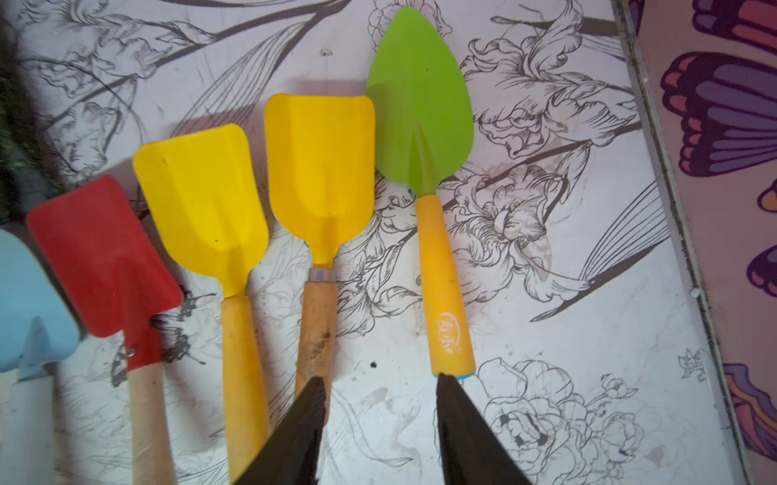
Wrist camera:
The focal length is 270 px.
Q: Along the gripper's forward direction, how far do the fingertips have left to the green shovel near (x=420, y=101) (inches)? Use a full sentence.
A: The forward distance from the fingertips along the tool axis to the green shovel near (x=420, y=101) is 5.3 in.
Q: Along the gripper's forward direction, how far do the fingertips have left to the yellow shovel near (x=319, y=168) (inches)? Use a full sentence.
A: The forward distance from the fingertips along the tool axis to the yellow shovel near (x=319, y=168) is 4.6 in.
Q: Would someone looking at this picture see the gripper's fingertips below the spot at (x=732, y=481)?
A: No.
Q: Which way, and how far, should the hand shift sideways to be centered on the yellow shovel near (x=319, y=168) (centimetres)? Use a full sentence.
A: Centering the tool tip on the yellow shovel near (x=319, y=168) calls for a sideways translation of 4.3 cm to the left.
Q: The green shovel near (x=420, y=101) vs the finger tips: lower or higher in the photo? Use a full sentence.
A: The green shovel near (x=420, y=101) is higher in the photo.
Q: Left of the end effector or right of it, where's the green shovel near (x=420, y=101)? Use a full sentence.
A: Relative to the gripper, the green shovel near (x=420, y=101) is on the right.
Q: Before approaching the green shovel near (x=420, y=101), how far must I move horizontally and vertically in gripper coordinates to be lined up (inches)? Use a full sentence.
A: In the gripper's own frame, pointing the fingers straight at the green shovel near (x=420, y=101) calls for a shift of 0.9 in to the right and 3.3 in up.
